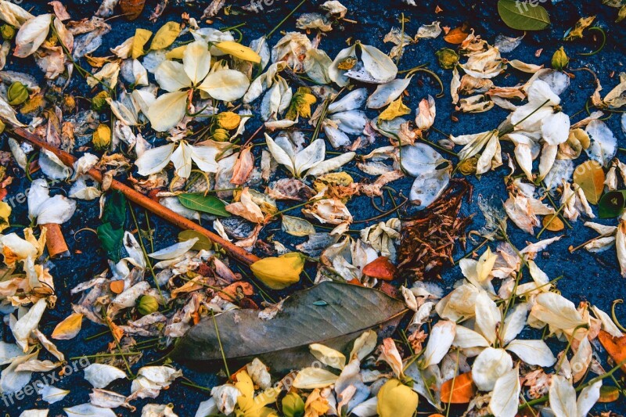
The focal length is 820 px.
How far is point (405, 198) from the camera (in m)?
0.376
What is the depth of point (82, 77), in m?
0.400
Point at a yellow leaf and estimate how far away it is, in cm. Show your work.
Position in the image: (279, 270)
Edges: (254, 275), (304, 265)
Apparent span = sqrt((304 - 254)^2 + (275 - 265)^2) = 51 px
Physical span: about 2.2 cm
Depth = focal length * physical span / apparent span = 820 * 2.2 / 51 = 35.4 cm
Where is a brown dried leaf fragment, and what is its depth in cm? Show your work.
Position in the image: (433, 234)
Edges: (408, 277), (465, 180)
Apparent span = sqrt((465 - 408)^2 + (277 - 180)^2) = 113 px
Physical span: about 5.0 cm
Depth = focal length * physical span / apparent span = 820 * 5.0 / 113 = 36.3 cm
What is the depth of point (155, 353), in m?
0.362
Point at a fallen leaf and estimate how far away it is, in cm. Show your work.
Position in the image: (293, 326)
Edges: (173, 353), (403, 304)
Apparent span = sqrt((403 - 173)^2 + (353 - 304)^2) = 235 px
Physical span: about 10.0 cm
Depth = focal length * physical span / apparent span = 820 * 10.0 / 235 = 34.9 cm
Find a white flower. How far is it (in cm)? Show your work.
Position in the image: (192, 80)
Edges: (146, 114), (234, 70)
Apparent span = sqrt((234 - 146)^2 + (114 - 70)^2) = 98 px
Physical span: about 4.6 cm
Depth = focal length * physical span / apparent span = 820 * 4.6 / 98 = 38.5 cm
